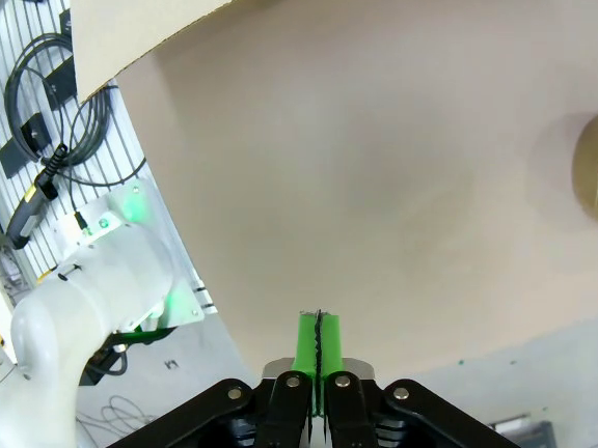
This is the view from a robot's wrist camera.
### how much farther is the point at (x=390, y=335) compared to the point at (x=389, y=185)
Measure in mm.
~50mm

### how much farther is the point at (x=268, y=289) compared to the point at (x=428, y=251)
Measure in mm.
~56mm

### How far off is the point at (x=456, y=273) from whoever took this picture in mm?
~340mm

